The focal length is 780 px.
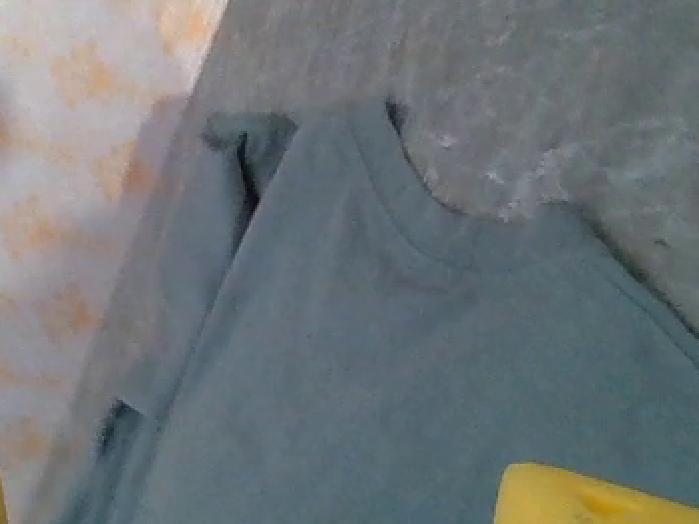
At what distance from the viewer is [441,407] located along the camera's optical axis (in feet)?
1.194

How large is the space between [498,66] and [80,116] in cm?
39.0

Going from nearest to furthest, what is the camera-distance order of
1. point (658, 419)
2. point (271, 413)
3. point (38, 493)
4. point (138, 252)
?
point (658, 419) → point (271, 413) → point (138, 252) → point (38, 493)

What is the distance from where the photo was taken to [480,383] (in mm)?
350

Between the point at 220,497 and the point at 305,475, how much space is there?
0.085m

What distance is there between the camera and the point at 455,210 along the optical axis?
1.254 ft

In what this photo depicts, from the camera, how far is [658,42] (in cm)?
31.6

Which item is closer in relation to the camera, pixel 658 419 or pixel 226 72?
pixel 658 419

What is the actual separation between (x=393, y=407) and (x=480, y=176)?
0.118 metres

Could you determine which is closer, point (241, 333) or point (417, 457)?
point (417, 457)

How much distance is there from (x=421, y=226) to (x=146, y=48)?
1.161ft

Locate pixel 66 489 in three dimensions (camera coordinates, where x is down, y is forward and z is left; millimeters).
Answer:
(200, 670, 248)

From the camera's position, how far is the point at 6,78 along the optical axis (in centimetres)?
58.6

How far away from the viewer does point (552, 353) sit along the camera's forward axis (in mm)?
325

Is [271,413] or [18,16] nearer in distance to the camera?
[271,413]

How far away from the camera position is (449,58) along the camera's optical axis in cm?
40.6

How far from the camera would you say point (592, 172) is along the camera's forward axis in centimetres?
32.8

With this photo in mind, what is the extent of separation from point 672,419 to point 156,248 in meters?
0.444

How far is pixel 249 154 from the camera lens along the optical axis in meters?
0.537

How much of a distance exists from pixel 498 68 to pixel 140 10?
1.188 feet

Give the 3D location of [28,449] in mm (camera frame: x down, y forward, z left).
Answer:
(181, 729, 309)

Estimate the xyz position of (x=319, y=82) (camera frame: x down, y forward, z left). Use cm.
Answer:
(-11.5, 49.4, 1.9)

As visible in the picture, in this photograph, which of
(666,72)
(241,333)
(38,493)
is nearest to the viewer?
(666,72)
